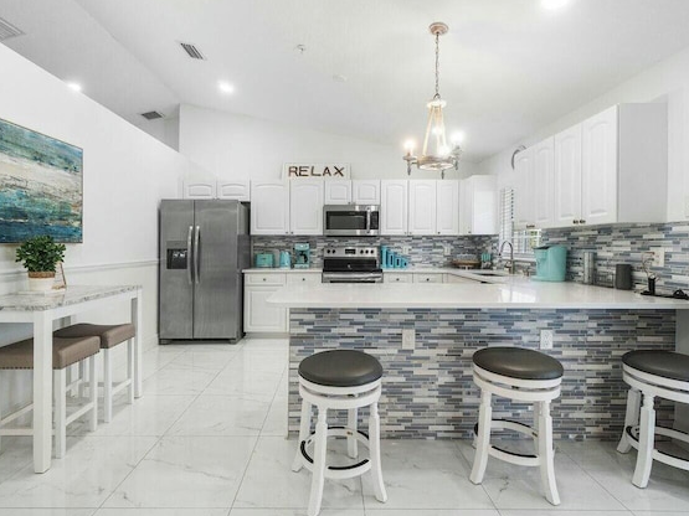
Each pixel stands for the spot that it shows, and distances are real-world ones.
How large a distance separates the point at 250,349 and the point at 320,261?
1670mm

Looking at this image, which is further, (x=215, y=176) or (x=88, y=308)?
(x=215, y=176)

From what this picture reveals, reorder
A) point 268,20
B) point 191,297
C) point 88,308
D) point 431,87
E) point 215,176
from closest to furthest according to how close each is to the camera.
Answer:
point 88,308, point 268,20, point 431,87, point 191,297, point 215,176

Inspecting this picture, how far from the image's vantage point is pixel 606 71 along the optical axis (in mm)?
2681

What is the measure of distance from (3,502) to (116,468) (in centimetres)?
46

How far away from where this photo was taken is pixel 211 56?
382cm

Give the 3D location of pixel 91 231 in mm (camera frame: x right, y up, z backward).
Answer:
(-2212, 231, -3240)

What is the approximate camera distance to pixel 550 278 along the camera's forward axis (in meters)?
3.34

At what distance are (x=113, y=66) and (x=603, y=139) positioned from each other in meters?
4.97

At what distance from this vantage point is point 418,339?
237cm

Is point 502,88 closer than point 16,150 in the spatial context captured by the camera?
No

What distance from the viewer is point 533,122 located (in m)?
3.78

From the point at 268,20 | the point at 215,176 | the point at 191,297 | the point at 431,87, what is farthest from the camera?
the point at 215,176

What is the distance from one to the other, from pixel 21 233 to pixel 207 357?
7.02ft

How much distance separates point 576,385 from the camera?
2383mm

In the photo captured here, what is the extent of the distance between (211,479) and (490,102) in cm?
370

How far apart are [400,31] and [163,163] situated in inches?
130

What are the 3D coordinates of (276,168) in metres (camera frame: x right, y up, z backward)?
(-1.03, 1.35, -5.59)

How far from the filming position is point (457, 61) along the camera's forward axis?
2934 millimetres

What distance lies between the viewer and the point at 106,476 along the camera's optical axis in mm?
1944

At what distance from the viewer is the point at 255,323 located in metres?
4.83

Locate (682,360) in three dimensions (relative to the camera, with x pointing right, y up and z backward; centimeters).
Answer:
(175, -53, -194)
